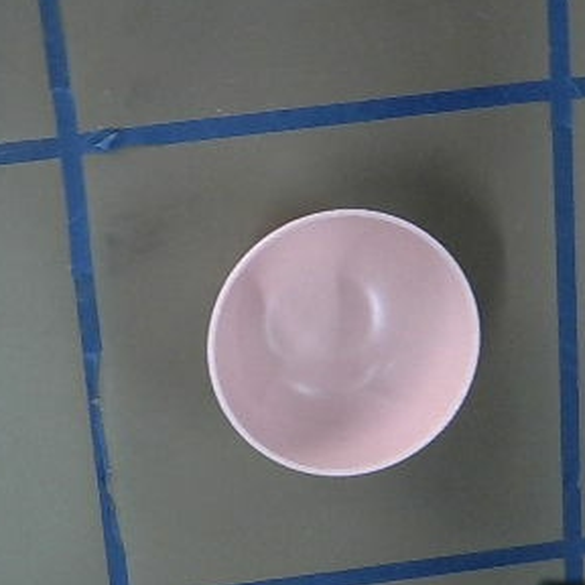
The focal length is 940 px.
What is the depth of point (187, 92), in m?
0.437
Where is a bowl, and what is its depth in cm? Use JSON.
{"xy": [346, 317], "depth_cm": 45.7}
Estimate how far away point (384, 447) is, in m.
0.424
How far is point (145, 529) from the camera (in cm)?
47.5
